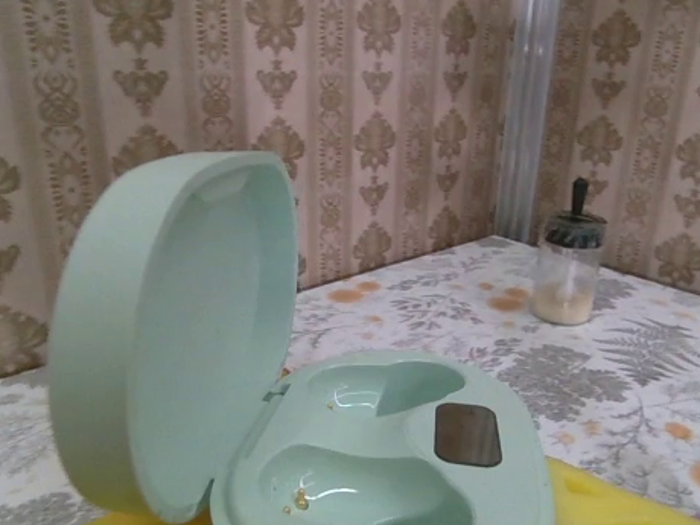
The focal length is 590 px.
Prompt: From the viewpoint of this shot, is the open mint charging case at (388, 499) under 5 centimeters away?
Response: no

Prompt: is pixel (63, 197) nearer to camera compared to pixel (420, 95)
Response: yes

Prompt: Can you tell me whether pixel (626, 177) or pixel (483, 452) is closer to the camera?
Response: pixel (483, 452)

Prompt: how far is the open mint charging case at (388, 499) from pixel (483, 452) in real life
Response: 1.3 centimeters

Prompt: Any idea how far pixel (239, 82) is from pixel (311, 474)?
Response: 56.6 centimeters

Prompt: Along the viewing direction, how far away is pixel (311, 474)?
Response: 7.1 centimeters

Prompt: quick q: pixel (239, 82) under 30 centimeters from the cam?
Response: no

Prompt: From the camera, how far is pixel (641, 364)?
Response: 53.8 centimeters

